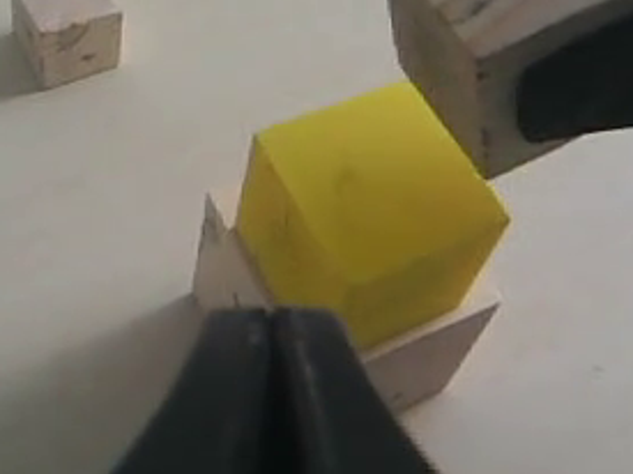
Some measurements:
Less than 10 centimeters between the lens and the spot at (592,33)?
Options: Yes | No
No
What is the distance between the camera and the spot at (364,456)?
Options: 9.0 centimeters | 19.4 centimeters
9.0 centimeters
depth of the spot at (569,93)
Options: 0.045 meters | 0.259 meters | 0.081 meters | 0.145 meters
0.259 meters
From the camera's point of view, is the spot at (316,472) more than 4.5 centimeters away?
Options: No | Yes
Yes
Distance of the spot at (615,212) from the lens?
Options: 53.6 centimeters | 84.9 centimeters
53.6 centimeters
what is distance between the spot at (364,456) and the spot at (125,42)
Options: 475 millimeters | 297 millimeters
475 millimeters
